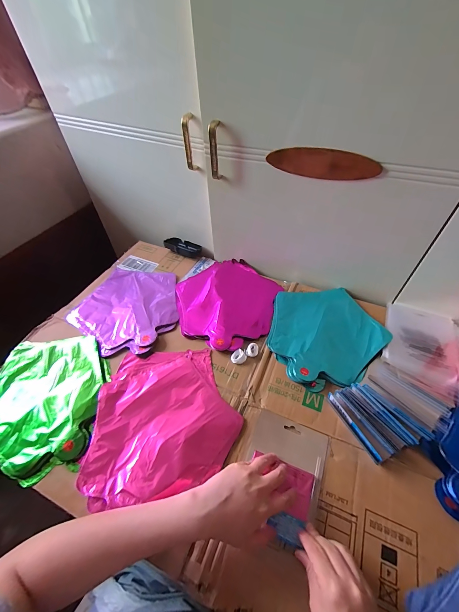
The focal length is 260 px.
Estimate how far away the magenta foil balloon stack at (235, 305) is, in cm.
61.4
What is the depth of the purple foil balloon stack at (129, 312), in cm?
60.9
